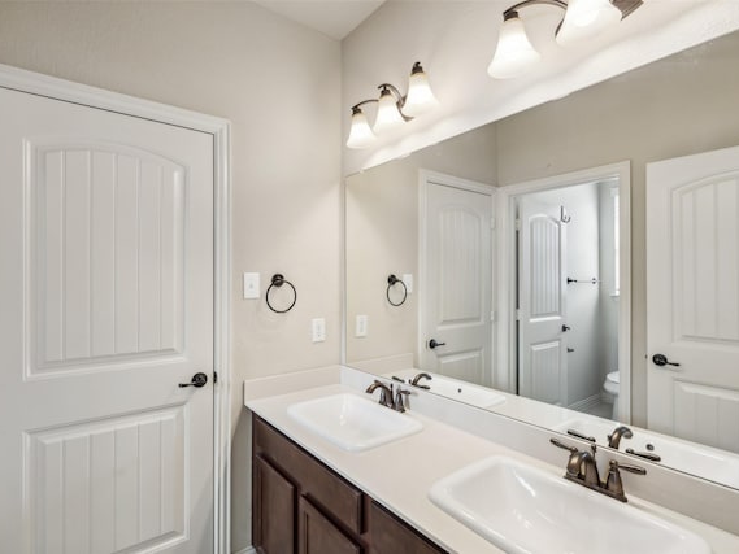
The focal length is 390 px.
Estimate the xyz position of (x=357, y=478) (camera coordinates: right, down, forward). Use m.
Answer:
(-0.03, 0.58, 1.14)

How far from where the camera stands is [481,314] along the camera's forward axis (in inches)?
60.6

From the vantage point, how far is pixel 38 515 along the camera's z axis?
1.36 metres

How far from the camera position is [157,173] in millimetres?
1579

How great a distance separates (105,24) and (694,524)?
238 centimetres

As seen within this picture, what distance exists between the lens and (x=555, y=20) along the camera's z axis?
3.97ft

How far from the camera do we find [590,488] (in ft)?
3.39

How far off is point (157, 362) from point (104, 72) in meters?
1.14

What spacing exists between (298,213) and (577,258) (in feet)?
4.16

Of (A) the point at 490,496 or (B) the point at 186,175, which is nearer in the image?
(A) the point at 490,496

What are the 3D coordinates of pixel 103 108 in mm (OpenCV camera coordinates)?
(-1003, -635, 1460)

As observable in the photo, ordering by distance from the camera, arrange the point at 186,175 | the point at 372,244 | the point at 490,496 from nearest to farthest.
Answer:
the point at 490,496 → the point at 186,175 → the point at 372,244

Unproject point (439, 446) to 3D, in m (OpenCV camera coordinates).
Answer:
(0.24, 0.58, 1.34)

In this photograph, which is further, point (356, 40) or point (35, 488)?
point (356, 40)

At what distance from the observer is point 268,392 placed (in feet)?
6.14

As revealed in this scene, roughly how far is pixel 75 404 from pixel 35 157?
2.91 feet

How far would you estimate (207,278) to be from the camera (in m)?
1.70

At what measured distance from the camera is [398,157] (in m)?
1.82

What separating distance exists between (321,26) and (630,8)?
1.45 meters

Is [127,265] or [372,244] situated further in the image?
[372,244]

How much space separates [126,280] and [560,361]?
1603 mm

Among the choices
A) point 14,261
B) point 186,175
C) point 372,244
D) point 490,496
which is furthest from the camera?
point 372,244

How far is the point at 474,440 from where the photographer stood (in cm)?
139
